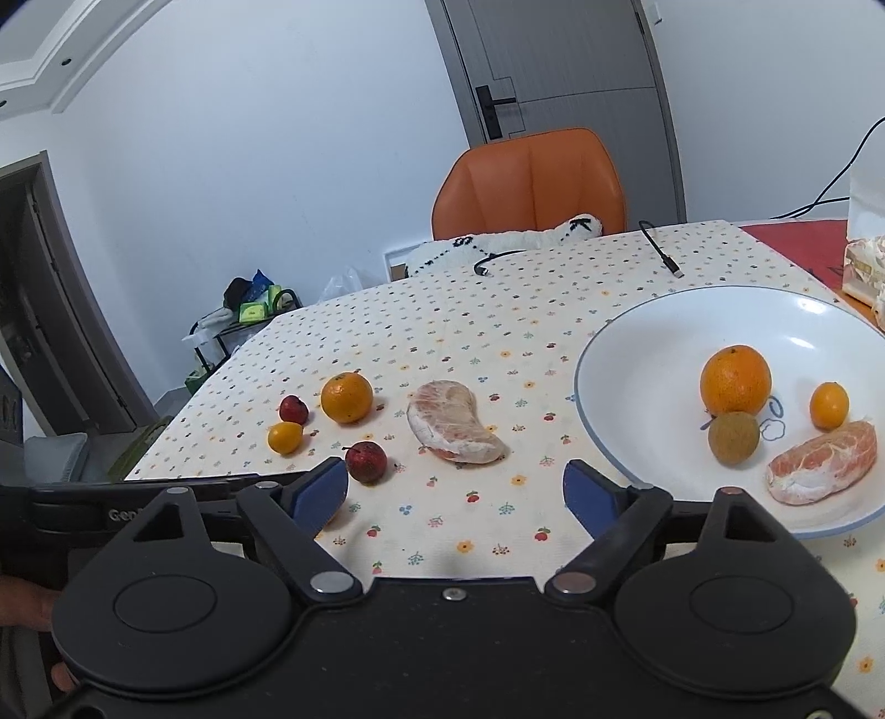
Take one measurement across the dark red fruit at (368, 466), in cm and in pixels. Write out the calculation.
Physical size ≈ 2.6 cm
Edge pixels: (354, 444), (378, 480)
Size in pixels = √((378 - 354)² + (480 - 444)²) = 43 px
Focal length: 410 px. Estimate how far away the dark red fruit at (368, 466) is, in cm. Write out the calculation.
Depth = focal length × physical size / size in pixels = 410 × 2.6 / 43 = 24.8 cm
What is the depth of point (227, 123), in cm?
151.1
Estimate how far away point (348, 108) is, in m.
1.486
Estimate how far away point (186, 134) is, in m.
1.528
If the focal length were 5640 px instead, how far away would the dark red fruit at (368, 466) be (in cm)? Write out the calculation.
Depth = focal length × physical size / size in pixels = 5640 × 2.6 / 43 = 341.0 cm
